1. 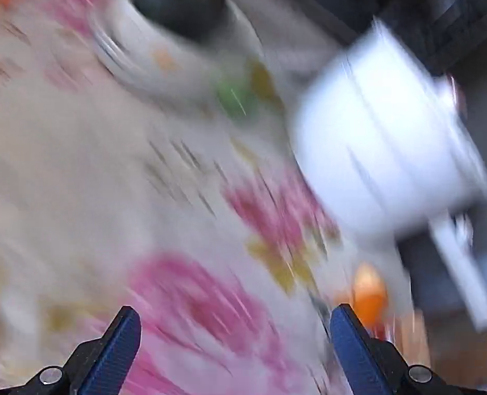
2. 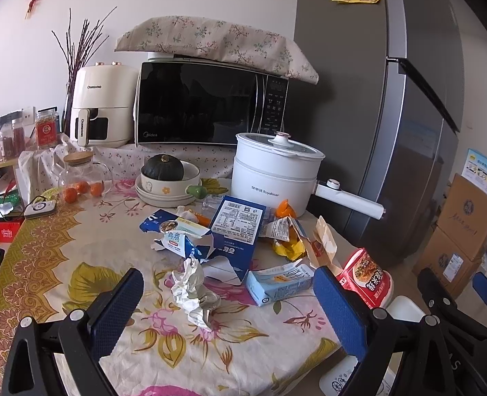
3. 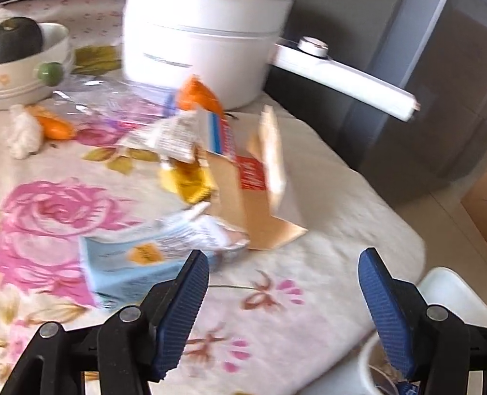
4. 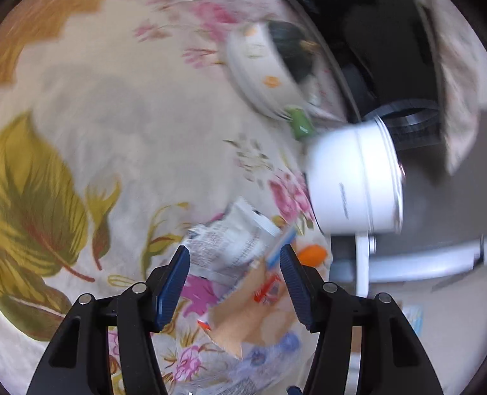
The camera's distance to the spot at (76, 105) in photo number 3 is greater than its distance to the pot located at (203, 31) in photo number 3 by 48 millimeters.
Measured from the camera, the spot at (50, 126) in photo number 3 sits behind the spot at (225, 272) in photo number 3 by 48 millimeters.
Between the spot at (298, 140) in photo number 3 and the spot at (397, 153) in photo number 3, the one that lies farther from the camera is the spot at (397, 153) in photo number 3.
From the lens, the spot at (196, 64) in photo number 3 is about 317 millimeters away.
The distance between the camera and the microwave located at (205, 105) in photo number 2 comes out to 573 millimeters.
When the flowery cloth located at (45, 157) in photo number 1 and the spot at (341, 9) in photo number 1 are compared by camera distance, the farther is the spot at (341, 9) in photo number 1.
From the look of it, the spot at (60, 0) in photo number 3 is 371 millimeters from the camera.
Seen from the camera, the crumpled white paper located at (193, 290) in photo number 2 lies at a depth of 238 millimeters.
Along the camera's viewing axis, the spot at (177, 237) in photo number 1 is 243 millimeters out.
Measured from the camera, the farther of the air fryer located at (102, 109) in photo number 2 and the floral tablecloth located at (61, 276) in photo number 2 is the air fryer.
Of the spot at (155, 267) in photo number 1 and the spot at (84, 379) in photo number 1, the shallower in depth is the spot at (84, 379) in photo number 1.
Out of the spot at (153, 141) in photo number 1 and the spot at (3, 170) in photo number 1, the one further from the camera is the spot at (153, 141) in photo number 1.
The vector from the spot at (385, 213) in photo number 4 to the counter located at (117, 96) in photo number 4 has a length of 397 millimeters.
